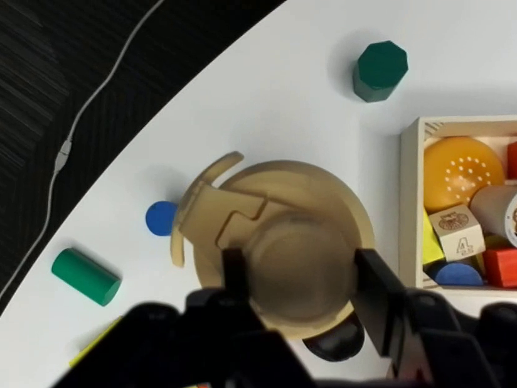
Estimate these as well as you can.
How wide is the green cylinder, so I know how far to open the claw in centimeters? Round it. Format: JSON Answer: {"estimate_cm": 3}
Teleop here, how wide is the green octagonal block so I can set the jaws in centimeters? Round it. Format: JSON Answer: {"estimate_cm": 4}
How far off is the lid from whoever took this picture in centimeters? Round it. Format: JSON Answer: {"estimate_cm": 16}
What's the distance from my viewpoint to the open wooden tray in centimeters? Round it. Format: JSON Answer: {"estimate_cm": 35}
I'm wondering how far the open wooden tray seen at (412, 206) is from the green octagonal block seen at (381, 70). Give it in centimeters. Round it. Format: JSON Answer: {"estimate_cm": 11}
